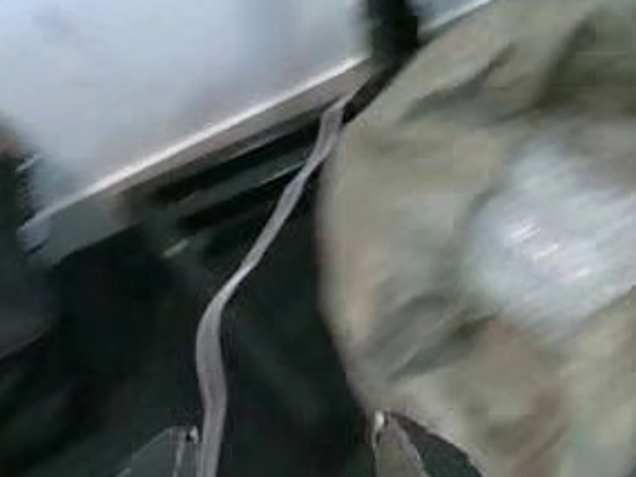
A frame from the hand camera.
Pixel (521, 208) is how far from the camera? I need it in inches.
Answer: Approximately 33.3 in
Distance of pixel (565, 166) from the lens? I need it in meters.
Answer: Approximately 0.894 m
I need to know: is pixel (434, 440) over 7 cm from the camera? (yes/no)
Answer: Yes
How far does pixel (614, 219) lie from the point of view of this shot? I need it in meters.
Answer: Approximately 0.848 m
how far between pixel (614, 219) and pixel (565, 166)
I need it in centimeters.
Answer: Approximately 7.6 cm
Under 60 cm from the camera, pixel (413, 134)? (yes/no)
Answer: No
